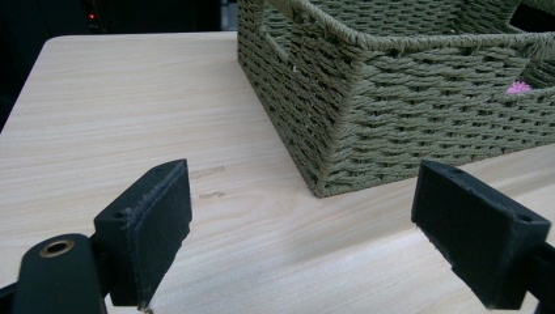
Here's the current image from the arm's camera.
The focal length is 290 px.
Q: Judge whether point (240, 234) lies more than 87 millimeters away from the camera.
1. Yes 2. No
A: 1
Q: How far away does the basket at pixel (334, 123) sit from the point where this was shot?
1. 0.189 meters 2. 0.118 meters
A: 1
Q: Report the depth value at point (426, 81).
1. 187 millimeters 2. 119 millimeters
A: 1
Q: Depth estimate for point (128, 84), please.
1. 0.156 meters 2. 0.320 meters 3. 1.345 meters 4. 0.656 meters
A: 2
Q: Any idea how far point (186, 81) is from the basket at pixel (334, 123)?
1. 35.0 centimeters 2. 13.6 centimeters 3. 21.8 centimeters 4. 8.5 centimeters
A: 3
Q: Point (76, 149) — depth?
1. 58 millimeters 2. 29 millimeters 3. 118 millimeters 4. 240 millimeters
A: 4
